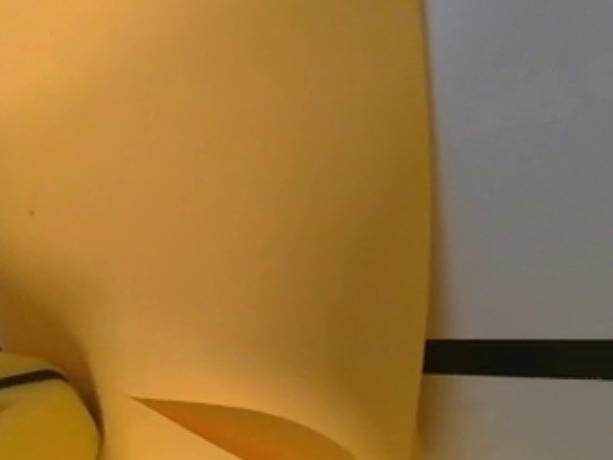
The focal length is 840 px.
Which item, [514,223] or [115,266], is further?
[115,266]

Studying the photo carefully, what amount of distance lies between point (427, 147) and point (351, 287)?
0.019 metres

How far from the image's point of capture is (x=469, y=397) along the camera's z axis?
3.68 inches

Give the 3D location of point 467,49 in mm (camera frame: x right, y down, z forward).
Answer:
(15, -17, 86)

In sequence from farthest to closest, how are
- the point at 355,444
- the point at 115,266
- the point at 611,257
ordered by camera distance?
the point at 115,266, the point at 355,444, the point at 611,257

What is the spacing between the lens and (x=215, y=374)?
0.117 m

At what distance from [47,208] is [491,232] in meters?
0.076

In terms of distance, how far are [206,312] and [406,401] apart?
0.106ft

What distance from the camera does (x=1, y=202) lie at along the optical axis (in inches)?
5.65

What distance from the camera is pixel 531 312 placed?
3.43 inches

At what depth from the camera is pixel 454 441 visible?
0.096 metres

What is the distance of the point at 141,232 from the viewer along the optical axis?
0.121 metres

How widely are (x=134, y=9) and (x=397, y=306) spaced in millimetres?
53

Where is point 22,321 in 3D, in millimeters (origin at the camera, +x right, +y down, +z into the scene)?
(-52, 17, 149)

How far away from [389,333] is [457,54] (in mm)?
31

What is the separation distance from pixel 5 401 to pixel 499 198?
0.085 meters

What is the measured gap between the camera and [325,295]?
10.2cm

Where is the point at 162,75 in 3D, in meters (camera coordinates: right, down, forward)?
(-0.019, -0.021, 0.112)

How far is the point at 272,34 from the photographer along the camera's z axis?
0.325 ft

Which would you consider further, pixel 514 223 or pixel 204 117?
pixel 204 117

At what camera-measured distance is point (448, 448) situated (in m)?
0.097

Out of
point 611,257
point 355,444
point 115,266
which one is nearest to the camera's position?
point 611,257

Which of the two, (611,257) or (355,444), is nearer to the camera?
(611,257)
